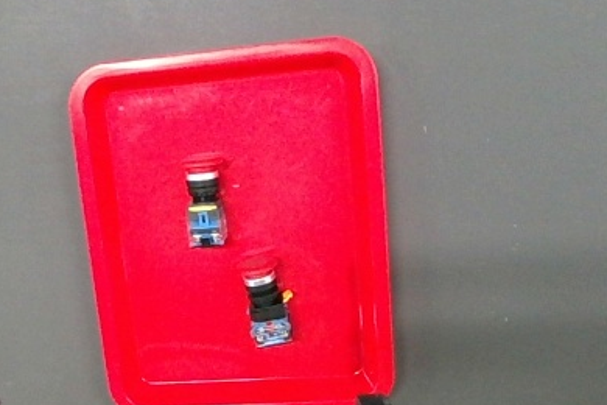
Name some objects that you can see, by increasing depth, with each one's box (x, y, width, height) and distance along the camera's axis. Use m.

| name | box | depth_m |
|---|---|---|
| small toy figure | [187, 168, 40, 80] | 0.523 |
| small toy figure | [243, 266, 50, 81] | 0.538 |

